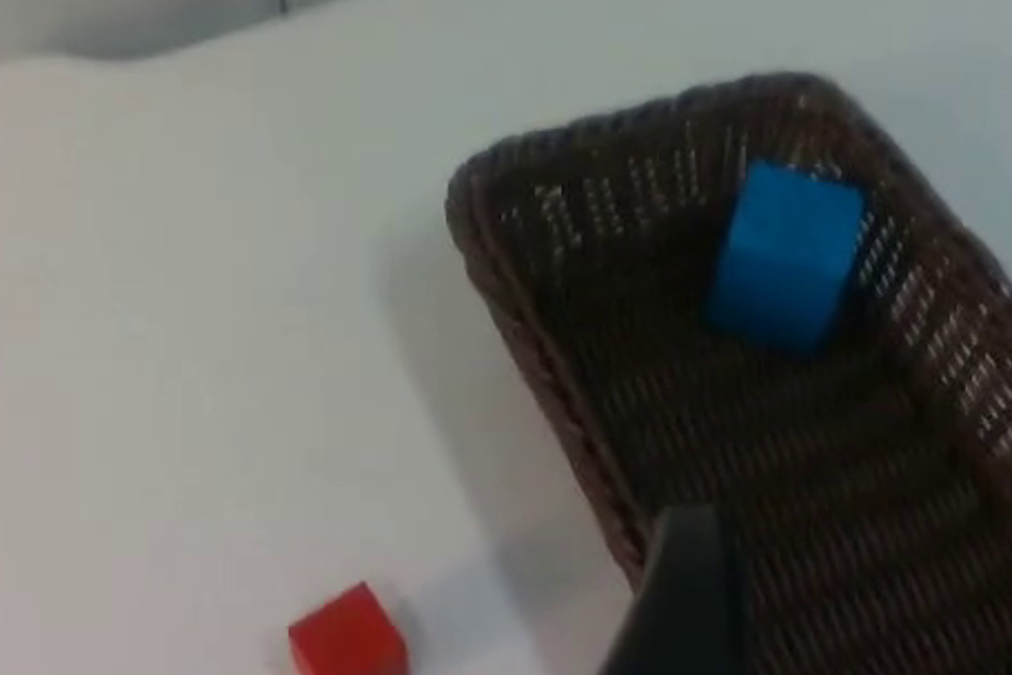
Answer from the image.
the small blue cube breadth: 5 cm
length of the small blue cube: 7 cm
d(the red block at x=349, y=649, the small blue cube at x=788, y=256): 21 cm
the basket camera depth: 51 cm
